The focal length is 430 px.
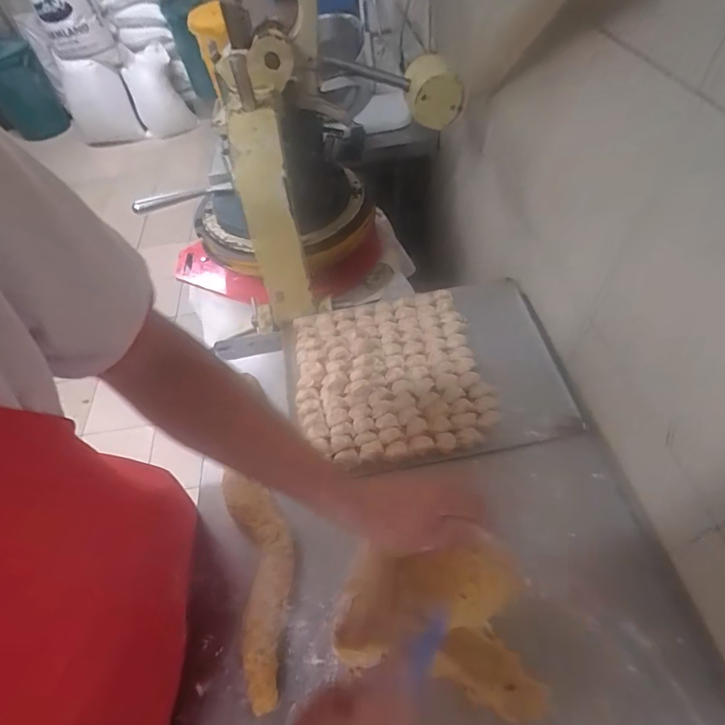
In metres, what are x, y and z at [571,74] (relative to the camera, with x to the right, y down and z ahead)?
(0.308, -0.425, 0.627)

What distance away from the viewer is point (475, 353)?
28.48 inches

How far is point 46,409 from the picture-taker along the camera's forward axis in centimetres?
26.3

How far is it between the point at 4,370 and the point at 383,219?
101.9cm

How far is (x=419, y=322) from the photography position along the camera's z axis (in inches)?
30.53

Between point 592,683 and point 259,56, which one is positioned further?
point 259,56

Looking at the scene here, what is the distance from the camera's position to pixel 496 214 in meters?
1.161

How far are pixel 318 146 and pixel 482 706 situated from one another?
0.977 meters

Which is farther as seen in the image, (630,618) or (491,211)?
(491,211)

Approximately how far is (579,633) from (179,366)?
54.4 cm

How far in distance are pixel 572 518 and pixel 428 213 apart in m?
1.078

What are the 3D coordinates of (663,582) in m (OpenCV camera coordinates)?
(0.361, 0.264, 0.511)

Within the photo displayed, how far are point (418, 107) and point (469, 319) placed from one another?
414 millimetres

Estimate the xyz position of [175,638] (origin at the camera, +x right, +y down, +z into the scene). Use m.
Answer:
(-0.190, 0.280, 0.432)

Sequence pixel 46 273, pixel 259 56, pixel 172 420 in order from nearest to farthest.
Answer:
1. pixel 46 273
2. pixel 172 420
3. pixel 259 56

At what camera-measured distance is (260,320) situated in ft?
2.709

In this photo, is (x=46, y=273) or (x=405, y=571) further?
(x=405, y=571)

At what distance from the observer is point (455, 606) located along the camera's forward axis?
0.439m

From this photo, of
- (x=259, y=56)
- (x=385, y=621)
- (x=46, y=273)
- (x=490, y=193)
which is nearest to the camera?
(x=46, y=273)

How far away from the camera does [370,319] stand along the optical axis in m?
0.785

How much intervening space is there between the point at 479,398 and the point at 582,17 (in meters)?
0.500

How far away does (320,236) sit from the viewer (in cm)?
82.3

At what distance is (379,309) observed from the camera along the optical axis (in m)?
0.796
